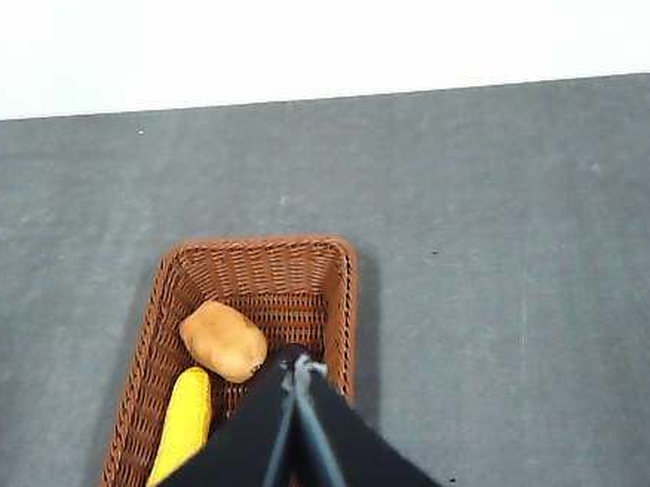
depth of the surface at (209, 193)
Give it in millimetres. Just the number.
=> 793
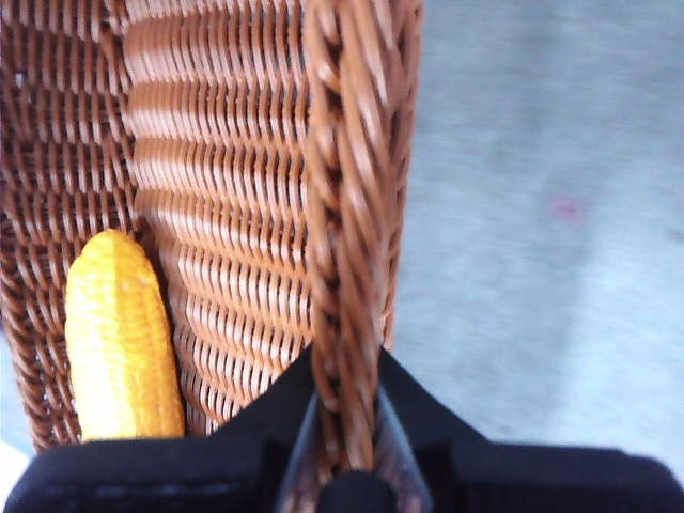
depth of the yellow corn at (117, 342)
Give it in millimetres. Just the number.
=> 192
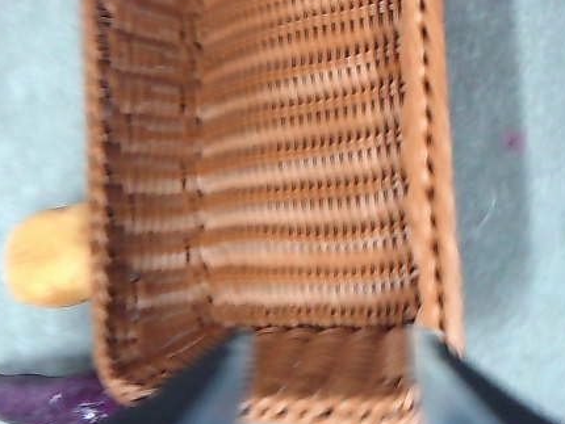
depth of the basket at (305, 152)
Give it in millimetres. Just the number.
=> 295
